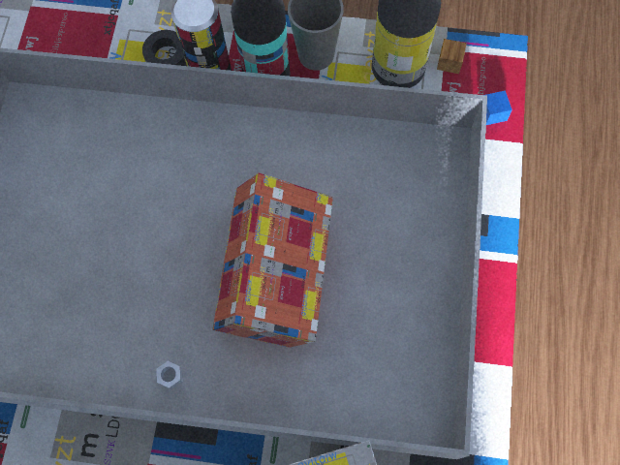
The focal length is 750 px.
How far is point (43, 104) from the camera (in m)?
0.947
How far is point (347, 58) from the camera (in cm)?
96.4
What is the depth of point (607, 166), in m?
1.594
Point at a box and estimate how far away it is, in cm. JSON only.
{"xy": [274, 263], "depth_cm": 78.6}
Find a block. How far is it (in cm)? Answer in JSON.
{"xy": [451, 56], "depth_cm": 92.9}
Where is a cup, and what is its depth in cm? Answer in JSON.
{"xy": [316, 17], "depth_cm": 93.3}
